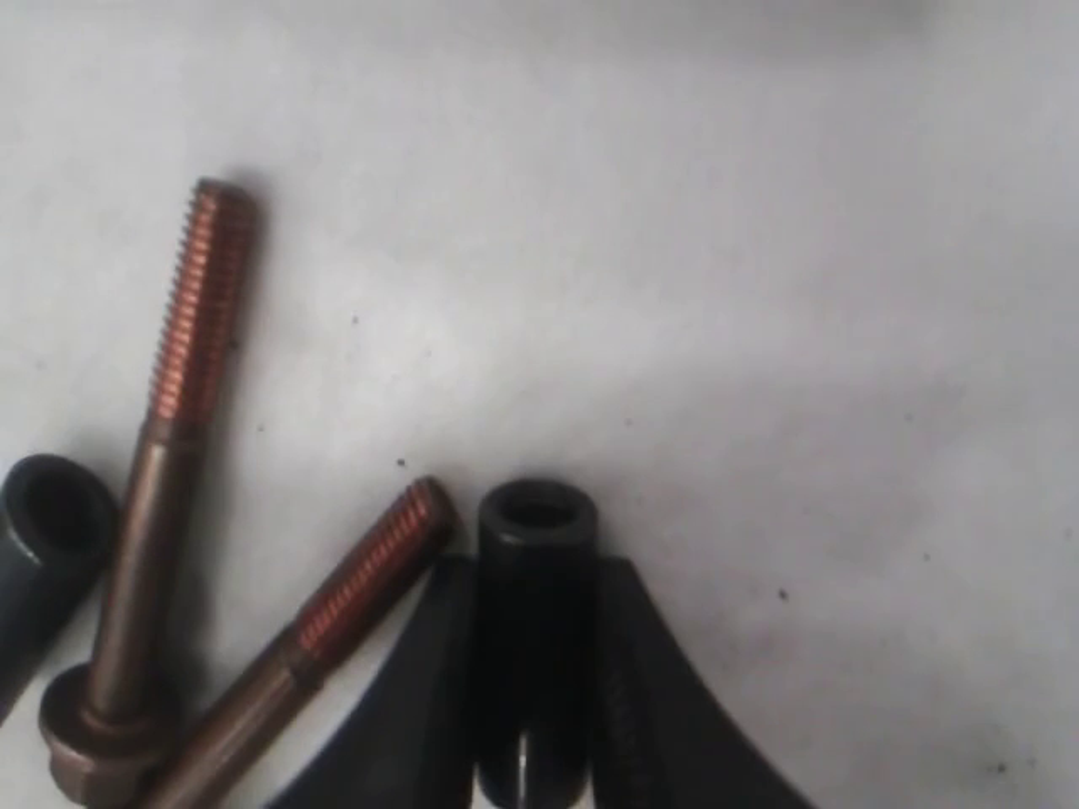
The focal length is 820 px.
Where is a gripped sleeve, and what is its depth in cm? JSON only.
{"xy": [538, 639], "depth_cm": 9.6}
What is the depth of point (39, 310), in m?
0.112
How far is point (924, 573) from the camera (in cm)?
11.4
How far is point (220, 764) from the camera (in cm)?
11.7
